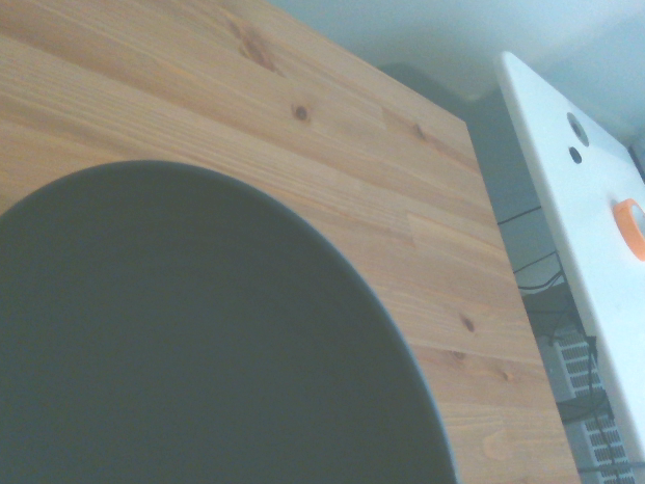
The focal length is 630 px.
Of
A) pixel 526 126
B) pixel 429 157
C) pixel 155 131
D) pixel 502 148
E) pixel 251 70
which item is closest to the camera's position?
pixel 155 131

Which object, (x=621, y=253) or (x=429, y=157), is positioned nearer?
(x=429, y=157)

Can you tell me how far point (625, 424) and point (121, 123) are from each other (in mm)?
656

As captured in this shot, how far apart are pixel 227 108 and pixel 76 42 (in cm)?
11.5

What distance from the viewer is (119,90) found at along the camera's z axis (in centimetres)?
40.0

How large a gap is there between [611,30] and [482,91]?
23.0cm

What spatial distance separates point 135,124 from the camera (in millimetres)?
397

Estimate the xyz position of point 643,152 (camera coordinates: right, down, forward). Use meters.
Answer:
(0.698, -0.196, 1.387)

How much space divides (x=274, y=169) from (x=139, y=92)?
0.372 feet

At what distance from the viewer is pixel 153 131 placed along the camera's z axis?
0.405 metres

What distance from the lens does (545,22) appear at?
104.1 centimetres

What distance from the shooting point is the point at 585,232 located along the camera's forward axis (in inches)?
35.52

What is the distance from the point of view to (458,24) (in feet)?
3.312

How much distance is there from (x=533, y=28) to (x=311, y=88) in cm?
63.8

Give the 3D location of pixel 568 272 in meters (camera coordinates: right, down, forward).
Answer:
(0.322, 0.040, 0.830)

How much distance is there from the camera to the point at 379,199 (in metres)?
0.564

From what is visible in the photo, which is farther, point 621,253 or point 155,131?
point 621,253

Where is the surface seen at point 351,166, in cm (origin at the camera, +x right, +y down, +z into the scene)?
(2.6, -6.7, 55.6)

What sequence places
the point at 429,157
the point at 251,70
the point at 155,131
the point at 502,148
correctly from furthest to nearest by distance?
the point at 502,148, the point at 429,157, the point at 251,70, the point at 155,131

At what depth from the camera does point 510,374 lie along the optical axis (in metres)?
0.599

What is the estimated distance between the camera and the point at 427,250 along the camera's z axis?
58.7 cm

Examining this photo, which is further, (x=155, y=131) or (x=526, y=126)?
(x=526, y=126)

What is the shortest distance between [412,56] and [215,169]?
714 millimetres
